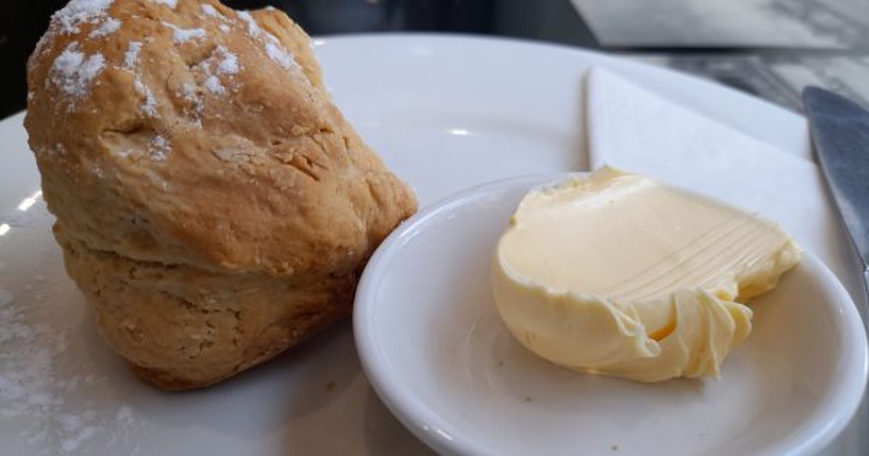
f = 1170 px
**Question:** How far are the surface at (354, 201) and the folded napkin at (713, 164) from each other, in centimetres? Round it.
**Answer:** around 9 cm

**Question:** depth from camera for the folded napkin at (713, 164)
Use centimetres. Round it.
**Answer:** around 25 cm

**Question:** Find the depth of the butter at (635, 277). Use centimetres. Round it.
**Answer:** around 18 cm

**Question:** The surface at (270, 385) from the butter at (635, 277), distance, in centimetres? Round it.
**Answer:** around 6 cm

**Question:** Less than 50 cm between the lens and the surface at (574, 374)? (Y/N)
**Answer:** Y

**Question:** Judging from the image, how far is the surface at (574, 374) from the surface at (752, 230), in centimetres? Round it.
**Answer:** around 4 cm

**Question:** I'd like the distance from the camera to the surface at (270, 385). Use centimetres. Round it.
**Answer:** around 19 cm

